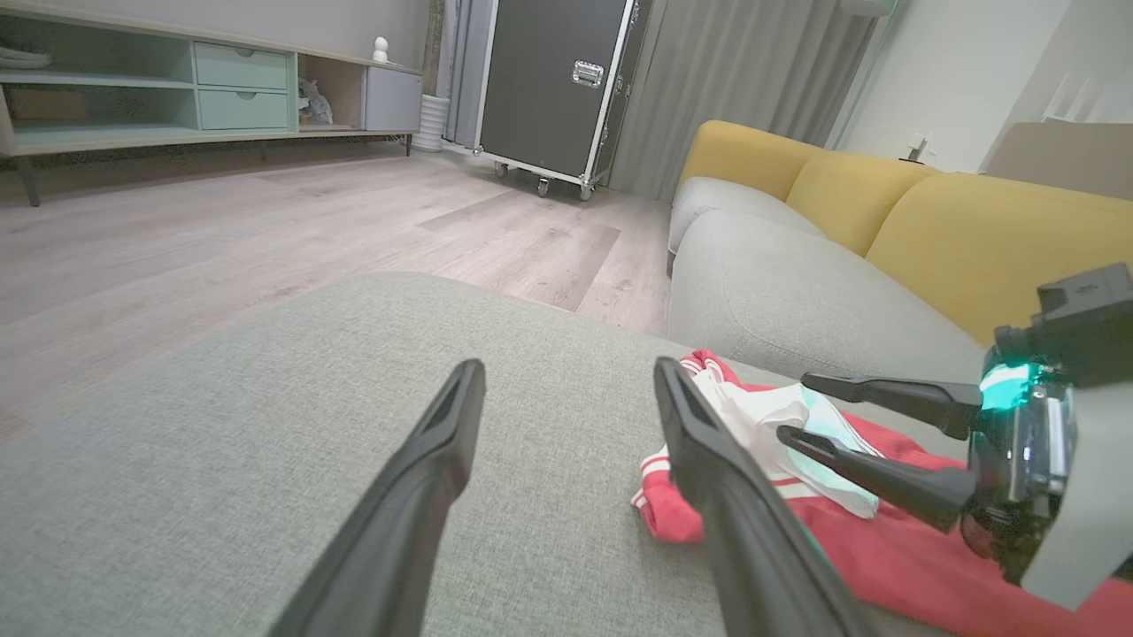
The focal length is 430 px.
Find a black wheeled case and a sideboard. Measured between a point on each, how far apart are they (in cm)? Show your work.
Black wheeled case: pixel (548, 80), depth ≈ 231.2 cm
Sideboard: pixel (177, 88), depth ≈ 139.7 cm
Gap across the image ≈ 133.7 cm
Depth gap = 231.2 - 139.7 = 91.5 cm
Straight-line distance = sqrt(gap across the image^2 + depth gap^2) = sqrt(133.7^2 + 91.5^2) = 162.0 cm
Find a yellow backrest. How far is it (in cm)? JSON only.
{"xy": [974, 230], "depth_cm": 100.5}
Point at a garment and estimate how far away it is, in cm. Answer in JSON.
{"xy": [850, 548], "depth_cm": 22.0}
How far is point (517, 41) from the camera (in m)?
2.259
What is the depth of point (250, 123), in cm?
163.1
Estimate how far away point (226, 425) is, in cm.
23.1
